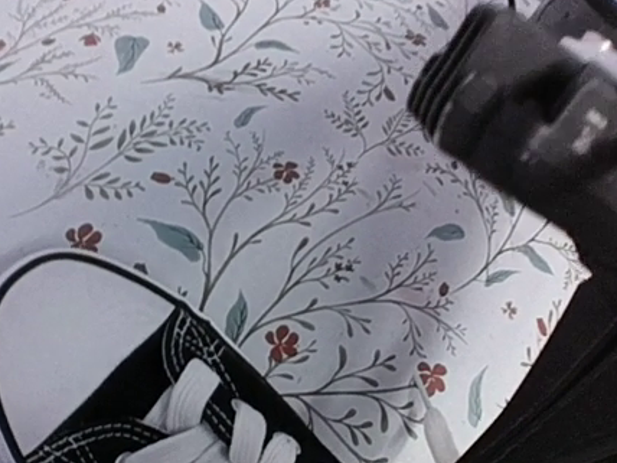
(1) quick q: point column 456, row 323 under 10 cm from the cam?
Solution: No
(2) What's the distance from my viewpoint to point column 2, row 129? Measure in cm. Just the number.
Solution: 20.5
(3) Estimate, in the real 3D scene, the distance from point column 25, row 235 to point column 10, row 355. Measure in cm. Just the number.
Solution: 7.4
(4) I want to know how far point column 417, row 369 is from the camera. Measure in cm. Just the number.
Solution: 21.9
(5) Say the depth of point column 10, row 355. Measure in cm. Just the number.
Solution: 12.9
